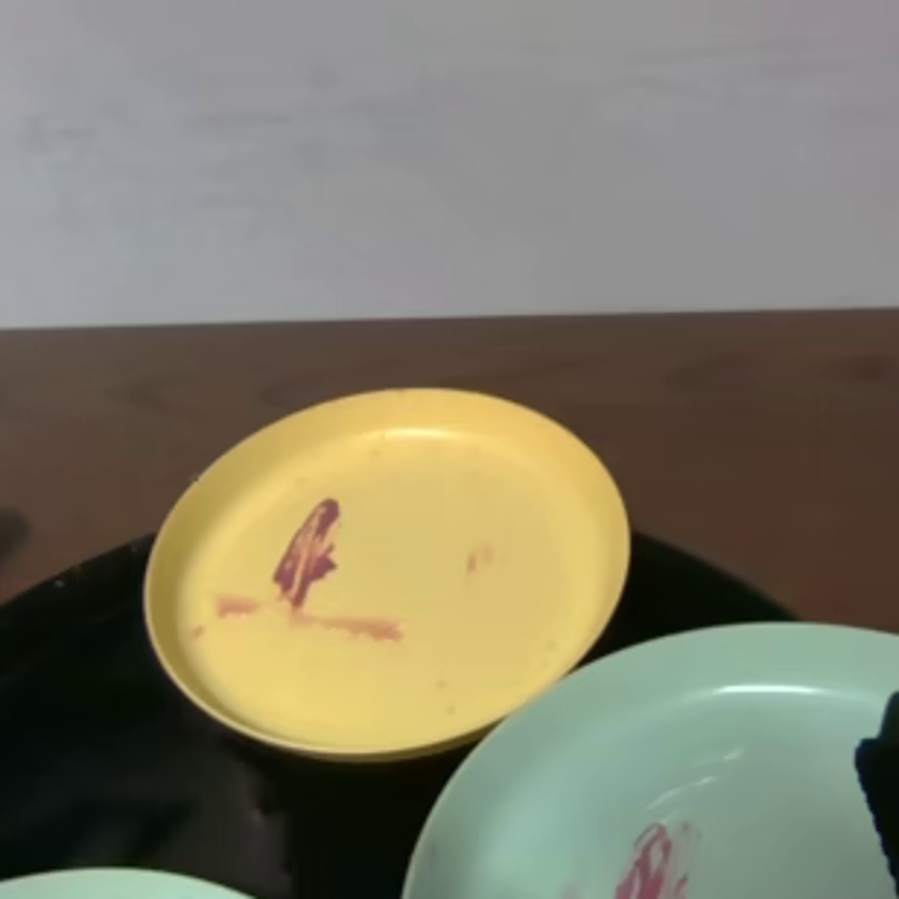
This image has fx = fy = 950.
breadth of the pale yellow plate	18.0 centimetres
